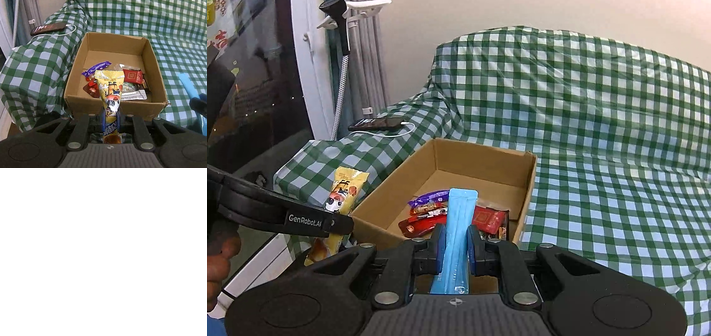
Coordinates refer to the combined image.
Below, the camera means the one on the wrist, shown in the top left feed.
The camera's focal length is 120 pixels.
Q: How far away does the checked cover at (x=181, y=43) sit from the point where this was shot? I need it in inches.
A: approx. 27.5 in
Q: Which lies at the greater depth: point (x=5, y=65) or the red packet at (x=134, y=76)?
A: the red packet at (x=134, y=76)
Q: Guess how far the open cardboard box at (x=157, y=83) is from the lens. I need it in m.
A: approx. 0.366 m
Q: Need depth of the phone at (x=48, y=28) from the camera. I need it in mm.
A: approx. 447 mm
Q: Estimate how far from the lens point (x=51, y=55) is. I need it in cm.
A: approx. 36.9 cm
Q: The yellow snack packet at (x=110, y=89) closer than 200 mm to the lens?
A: yes
